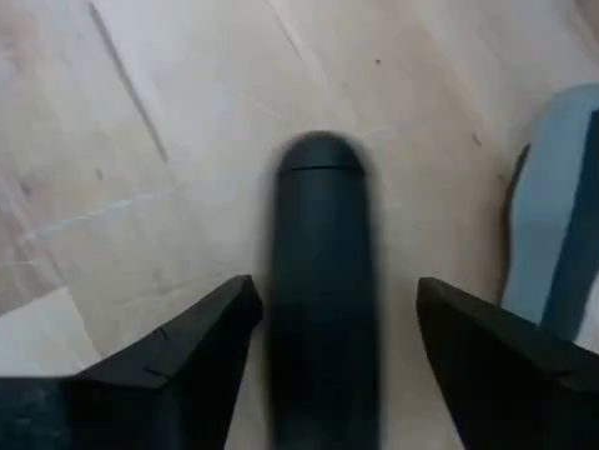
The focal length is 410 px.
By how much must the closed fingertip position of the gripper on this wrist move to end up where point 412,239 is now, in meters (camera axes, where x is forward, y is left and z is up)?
(0.003, -0.021, 0.015)

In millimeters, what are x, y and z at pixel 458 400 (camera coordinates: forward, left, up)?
(83, -33, -36)

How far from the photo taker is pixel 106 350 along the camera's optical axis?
0.096 meters

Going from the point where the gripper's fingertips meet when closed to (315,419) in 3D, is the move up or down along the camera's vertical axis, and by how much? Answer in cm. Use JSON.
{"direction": "down", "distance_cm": 2.4}

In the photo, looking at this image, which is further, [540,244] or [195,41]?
[195,41]

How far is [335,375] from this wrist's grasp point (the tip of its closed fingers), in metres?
0.024

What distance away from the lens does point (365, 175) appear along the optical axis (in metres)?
0.109

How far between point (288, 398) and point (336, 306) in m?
0.023

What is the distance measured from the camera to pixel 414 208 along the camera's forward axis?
0.372 feet

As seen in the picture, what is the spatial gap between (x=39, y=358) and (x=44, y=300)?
0.013m

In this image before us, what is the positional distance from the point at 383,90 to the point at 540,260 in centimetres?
6.2

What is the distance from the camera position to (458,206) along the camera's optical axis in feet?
0.378

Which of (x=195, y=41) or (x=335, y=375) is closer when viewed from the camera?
(x=335, y=375)

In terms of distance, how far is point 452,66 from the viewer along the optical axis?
123 millimetres

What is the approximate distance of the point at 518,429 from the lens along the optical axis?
6.5cm

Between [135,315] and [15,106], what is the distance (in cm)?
6.2

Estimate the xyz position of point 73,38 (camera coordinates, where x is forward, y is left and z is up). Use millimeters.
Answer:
(108, 61, 51)

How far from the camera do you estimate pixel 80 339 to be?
3.77 inches

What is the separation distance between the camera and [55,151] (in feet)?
0.336

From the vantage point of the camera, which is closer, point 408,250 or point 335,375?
point 335,375

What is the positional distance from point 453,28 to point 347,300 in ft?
0.304

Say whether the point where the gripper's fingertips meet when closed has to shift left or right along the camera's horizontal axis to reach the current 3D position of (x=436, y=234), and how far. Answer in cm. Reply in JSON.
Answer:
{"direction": "right", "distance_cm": 2.8}

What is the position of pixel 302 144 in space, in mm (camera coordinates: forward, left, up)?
(107, -1, 21)

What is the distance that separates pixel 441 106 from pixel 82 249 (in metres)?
0.106

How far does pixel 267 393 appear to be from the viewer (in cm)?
9.5
